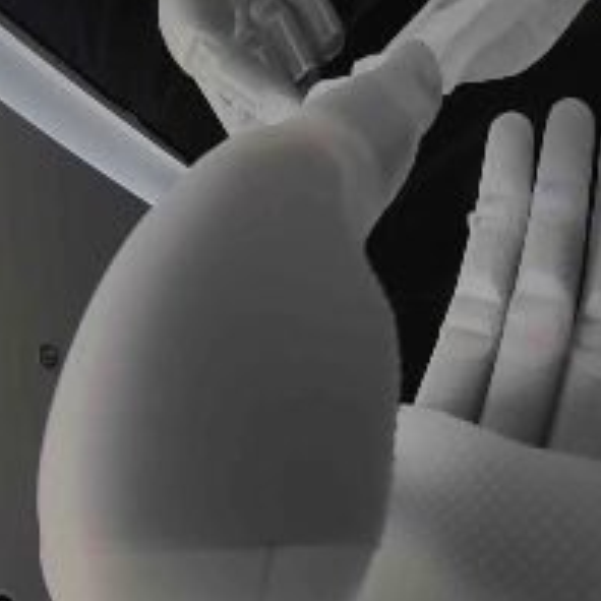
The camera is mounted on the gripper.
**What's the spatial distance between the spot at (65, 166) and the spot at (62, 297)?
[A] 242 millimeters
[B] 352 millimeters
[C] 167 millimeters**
B

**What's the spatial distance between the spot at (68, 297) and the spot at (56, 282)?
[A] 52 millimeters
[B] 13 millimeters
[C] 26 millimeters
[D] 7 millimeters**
A

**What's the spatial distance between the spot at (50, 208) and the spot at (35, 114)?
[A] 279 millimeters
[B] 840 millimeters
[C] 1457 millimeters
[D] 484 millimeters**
A

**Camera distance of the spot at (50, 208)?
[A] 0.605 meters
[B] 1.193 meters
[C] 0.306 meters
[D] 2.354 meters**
B

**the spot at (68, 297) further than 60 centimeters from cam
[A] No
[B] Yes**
B

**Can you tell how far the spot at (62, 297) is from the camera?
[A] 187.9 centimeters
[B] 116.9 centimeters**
B

